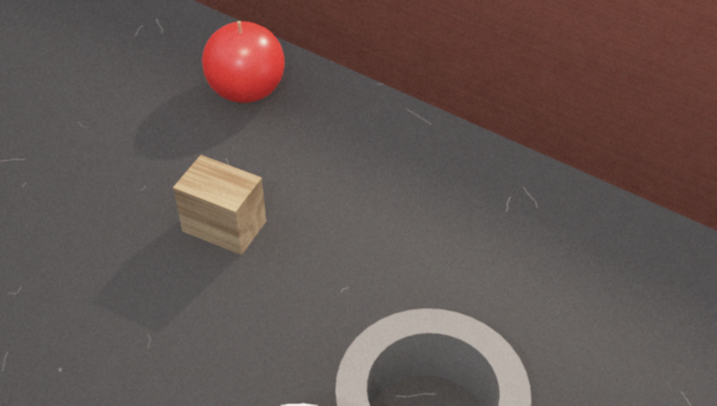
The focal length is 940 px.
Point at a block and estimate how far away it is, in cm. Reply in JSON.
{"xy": [221, 204], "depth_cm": 63.0}
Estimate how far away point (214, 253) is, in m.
0.661
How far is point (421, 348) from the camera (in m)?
0.572
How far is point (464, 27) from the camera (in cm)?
117.5
